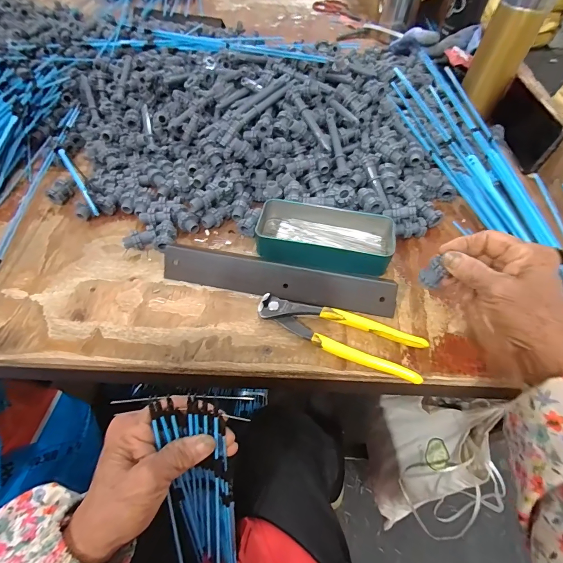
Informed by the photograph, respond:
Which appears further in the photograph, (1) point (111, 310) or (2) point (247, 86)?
(2) point (247, 86)

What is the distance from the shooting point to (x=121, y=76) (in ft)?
1.724

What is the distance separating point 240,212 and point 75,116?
34.4 cm

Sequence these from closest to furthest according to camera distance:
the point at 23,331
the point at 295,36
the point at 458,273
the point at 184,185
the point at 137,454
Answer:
the point at 137,454
the point at 458,273
the point at 23,331
the point at 184,185
the point at 295,36

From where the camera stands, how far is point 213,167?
1.404 ft

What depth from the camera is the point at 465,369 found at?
1.008 feet

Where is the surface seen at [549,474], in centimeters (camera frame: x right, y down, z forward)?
(18.0, 13.0, 21.8)

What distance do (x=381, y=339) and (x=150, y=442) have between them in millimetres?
224

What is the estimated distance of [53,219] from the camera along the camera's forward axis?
415 millimetres

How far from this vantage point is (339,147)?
0.439 m

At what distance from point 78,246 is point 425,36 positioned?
0.682 m

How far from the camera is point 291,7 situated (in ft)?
3.040

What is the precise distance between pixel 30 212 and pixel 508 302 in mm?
526

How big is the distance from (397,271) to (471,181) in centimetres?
16.0

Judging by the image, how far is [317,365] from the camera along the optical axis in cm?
30.9

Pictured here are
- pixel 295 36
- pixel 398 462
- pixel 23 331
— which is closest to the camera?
pixel 23 331

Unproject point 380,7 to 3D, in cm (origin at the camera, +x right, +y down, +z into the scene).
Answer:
(23.9, -66.1, 78.1)

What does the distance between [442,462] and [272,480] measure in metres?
0.316

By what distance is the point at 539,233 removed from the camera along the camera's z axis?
0.362 m

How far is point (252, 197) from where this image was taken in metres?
0.423

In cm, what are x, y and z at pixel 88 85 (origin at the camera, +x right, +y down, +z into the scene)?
(-32.0, -32.6, 53.9)

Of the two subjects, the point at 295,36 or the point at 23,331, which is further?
the point at 295,36

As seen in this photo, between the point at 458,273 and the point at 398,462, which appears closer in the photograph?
the point at 458,273
